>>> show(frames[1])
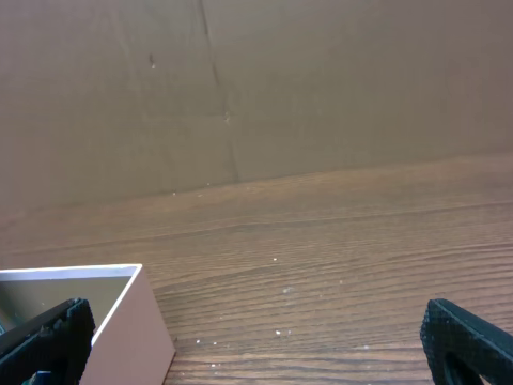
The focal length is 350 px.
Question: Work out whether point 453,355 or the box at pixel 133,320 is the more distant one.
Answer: box at pixel 133,320

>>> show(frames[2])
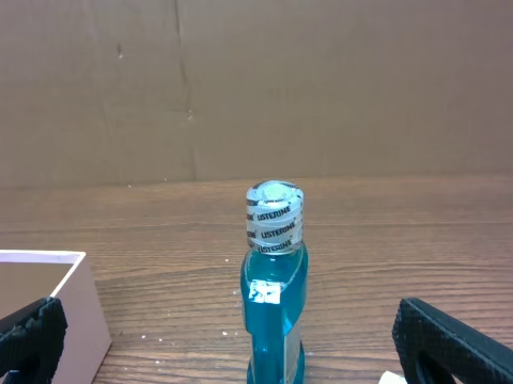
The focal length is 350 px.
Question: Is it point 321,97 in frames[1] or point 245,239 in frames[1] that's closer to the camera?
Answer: point 245,239 in frames[1]

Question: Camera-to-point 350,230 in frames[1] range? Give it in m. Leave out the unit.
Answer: 0.449

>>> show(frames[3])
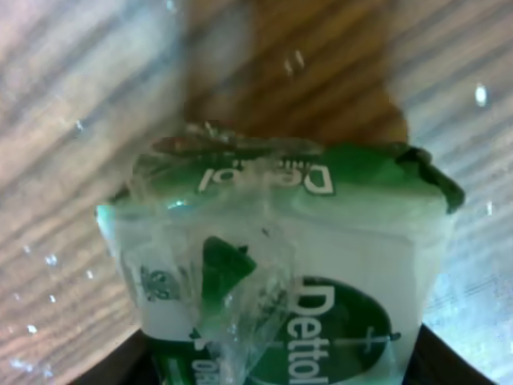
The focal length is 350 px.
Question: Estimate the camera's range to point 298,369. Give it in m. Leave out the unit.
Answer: 0.064

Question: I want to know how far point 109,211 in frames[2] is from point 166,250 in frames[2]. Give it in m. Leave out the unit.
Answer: 0.157

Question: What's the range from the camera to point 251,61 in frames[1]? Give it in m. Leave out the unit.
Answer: 0.547

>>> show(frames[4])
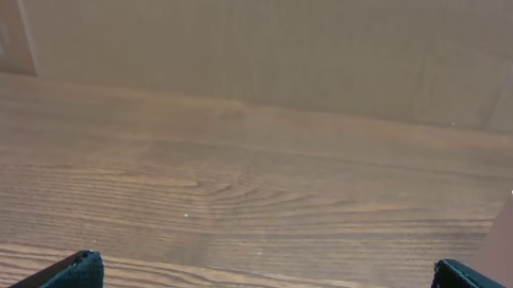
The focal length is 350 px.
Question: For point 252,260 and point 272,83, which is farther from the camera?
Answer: point 272,83

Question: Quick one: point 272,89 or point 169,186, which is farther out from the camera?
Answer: point 272,89

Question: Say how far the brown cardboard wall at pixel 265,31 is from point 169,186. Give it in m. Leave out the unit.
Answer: 0.303

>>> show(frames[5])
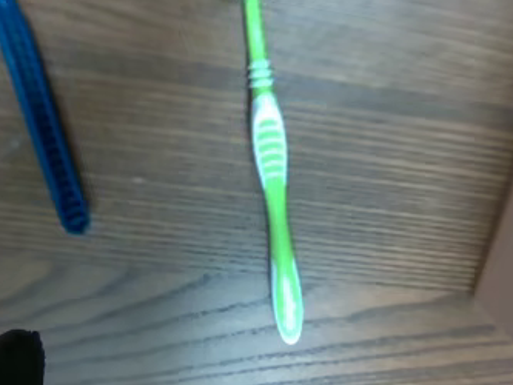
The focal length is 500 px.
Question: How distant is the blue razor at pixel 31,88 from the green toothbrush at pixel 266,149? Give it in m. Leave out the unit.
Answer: 0.090

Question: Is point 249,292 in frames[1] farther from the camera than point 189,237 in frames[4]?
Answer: Yes.

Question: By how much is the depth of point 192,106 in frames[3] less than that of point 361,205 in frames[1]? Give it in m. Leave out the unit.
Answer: 0.430

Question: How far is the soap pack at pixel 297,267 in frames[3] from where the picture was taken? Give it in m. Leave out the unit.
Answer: 0.056

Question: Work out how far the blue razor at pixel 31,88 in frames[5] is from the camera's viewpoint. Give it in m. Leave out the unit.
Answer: 0.188

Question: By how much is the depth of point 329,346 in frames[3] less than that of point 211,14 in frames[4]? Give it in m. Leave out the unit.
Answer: 0.486

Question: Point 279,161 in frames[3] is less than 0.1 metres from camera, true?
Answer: Yes.

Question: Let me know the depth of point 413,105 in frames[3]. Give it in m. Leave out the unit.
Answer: 0.066

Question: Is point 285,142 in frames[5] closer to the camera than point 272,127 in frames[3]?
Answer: No.

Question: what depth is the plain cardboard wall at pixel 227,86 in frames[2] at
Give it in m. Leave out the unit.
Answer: 0.561

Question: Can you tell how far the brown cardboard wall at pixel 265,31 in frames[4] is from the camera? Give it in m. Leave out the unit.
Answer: 0.554

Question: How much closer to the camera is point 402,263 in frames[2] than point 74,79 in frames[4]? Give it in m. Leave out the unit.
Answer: 0.211

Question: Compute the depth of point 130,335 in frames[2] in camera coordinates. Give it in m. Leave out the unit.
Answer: 0.318

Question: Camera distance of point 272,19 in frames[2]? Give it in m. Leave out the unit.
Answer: 0.521

